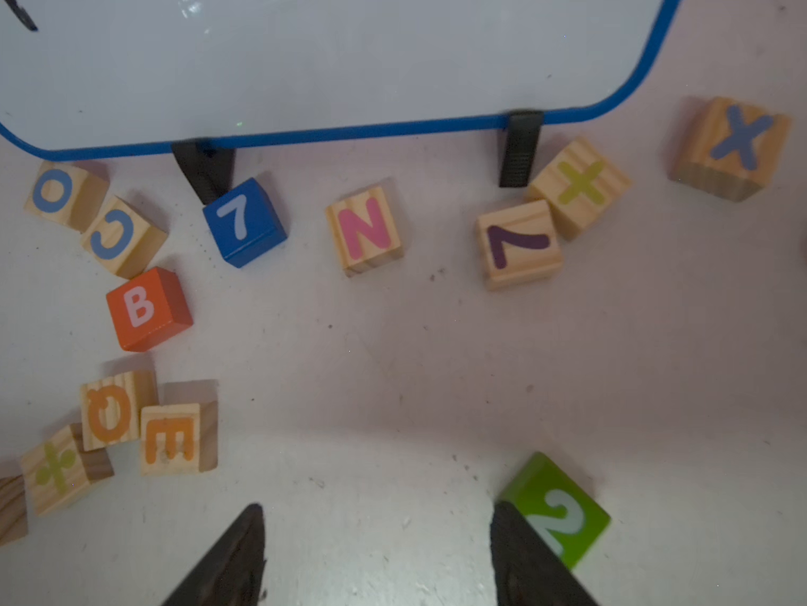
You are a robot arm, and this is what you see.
**Question:** With zero at the image's left edge, would a horizontal ruler reading at the blue cube at pixel x=245, y=224 exceed one at the block at pixel x=726, y=163?
**Answer:** no

**Question:** Which is horizontally closer to the right edge of the image, the green cube at pixel x=564, y=515 or the blue cube at pixel x=245, y=224?
**Answer:** the green cube

**Question:** If the wrist camera rolled 180 degrees about its lens axis, on which side of the green cube at pixel x=564, y=515 would the block at pixel x=726, y=163 appear, right or left?
**Answer:** left

